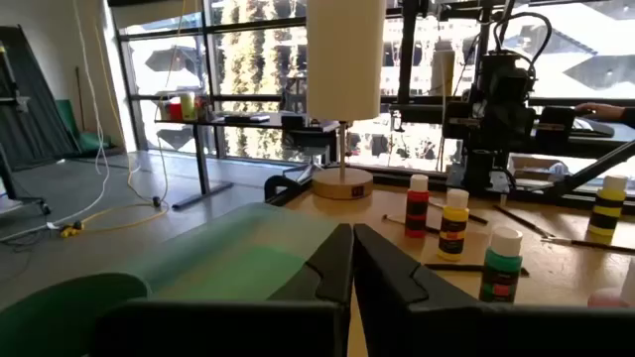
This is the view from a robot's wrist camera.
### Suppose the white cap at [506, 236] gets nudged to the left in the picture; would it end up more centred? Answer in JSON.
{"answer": "yes"}

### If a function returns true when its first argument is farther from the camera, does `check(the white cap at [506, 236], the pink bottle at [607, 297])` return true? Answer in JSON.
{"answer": "yes"}

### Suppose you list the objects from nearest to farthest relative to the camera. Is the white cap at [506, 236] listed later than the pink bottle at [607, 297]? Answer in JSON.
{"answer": "yes"}

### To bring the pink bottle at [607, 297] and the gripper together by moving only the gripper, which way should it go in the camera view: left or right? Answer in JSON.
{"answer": "right"}

